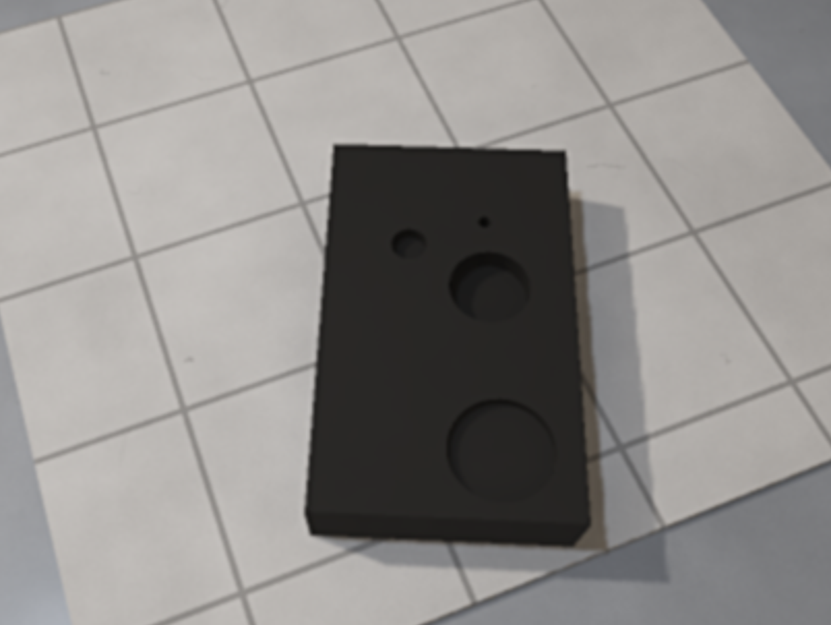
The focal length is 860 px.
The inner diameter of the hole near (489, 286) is 2.4 centimeters.
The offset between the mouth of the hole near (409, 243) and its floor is 0.4 centimeters.
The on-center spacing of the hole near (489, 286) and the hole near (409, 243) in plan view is 2.8 centimeters.
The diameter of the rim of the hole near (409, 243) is 1.1 centimeters.
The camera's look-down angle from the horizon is 61 deg.
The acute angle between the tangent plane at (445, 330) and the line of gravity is 90 deg.
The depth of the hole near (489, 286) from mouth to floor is 0.8 centimeters.
